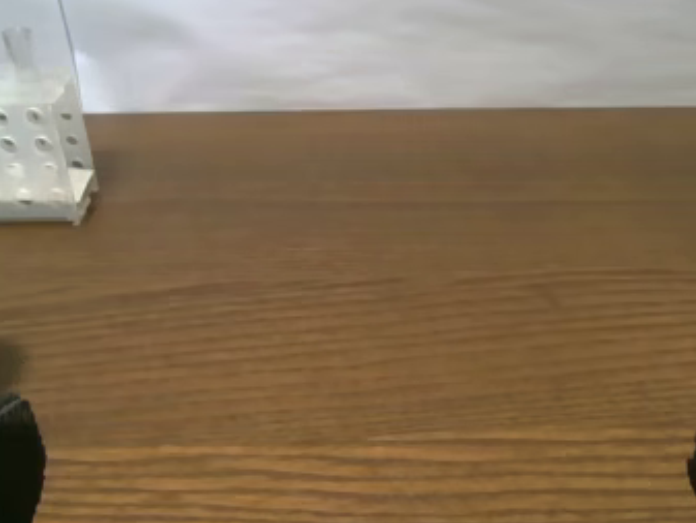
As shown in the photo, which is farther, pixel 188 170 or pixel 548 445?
pixel 188 170

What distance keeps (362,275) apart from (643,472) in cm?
18.8

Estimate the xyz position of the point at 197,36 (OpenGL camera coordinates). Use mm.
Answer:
(-130, 195, -578)

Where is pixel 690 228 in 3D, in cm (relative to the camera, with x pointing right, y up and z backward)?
(23.7, 2.3, -45.8)

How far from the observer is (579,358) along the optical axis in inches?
13.89

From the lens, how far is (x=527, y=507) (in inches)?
11.07

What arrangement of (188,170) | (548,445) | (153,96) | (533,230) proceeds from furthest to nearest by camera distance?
(153,96) > (188,170) > (533,230) > (548,445)

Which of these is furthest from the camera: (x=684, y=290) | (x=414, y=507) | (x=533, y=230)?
(x=533, y=230)

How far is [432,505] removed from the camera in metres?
0.28

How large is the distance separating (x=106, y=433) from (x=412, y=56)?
421mm

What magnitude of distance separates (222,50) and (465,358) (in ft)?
1.22

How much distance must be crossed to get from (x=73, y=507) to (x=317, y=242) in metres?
0.22

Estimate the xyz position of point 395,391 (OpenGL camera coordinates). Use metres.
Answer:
(0.024, -0.064, -0.335)

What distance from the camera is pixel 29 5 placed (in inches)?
21.88

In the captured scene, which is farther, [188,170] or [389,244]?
[188,170]

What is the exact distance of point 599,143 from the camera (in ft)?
1.86

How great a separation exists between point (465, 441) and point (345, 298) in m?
0.12

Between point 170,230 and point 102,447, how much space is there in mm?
180

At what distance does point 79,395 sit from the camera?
1.091 feet

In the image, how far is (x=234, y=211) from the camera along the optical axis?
474 mm

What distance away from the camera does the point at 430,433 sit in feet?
1.03

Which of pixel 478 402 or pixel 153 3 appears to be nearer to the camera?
pixel 478 402

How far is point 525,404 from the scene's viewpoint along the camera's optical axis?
1.074ft
